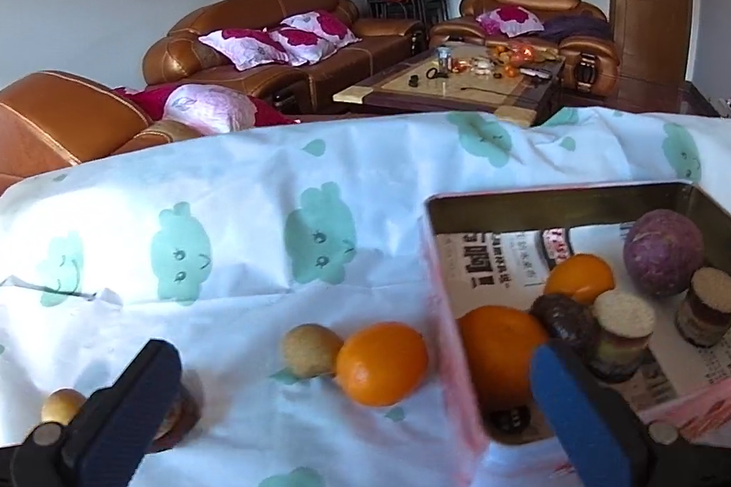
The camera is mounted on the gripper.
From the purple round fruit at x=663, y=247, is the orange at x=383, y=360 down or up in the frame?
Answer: down
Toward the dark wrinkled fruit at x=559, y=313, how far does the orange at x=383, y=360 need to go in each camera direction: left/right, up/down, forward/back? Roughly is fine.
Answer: 74 millimeters right, 18 millimeters up, 6 millimeters back
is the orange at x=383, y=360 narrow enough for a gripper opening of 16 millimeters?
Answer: no
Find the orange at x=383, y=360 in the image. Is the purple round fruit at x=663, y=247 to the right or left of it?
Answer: right
